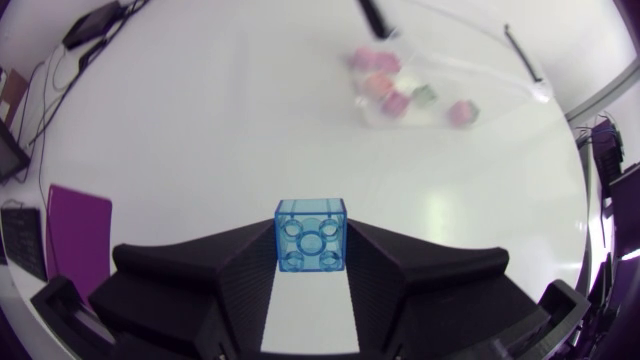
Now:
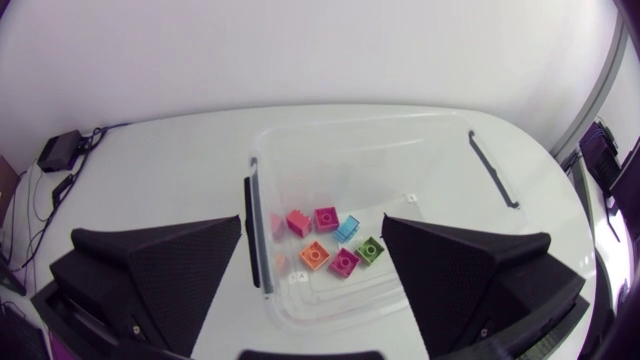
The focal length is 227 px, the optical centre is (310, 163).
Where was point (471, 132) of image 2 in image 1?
[507, 25]
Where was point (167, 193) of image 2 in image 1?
[228, 28]
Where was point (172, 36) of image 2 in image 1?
out of view
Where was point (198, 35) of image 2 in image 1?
out of view
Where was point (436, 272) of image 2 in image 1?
on the gripper
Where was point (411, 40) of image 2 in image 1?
out of view
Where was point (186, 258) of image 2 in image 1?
on the gripper
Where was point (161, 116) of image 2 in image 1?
out of view
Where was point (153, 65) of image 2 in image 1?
out of view
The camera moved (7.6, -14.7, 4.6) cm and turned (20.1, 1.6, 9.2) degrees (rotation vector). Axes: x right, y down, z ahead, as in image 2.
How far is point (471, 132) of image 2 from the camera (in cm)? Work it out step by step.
Same point in image 1: (507, 25)
Lens distortion: too large to triangulate
Estimated depth ≈ 24.9 cm
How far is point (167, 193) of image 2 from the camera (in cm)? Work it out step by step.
Same point in image 1: (228, 28)
Lens distortion: too large to triangulate
Estimated depth ≈ 36.7 cm
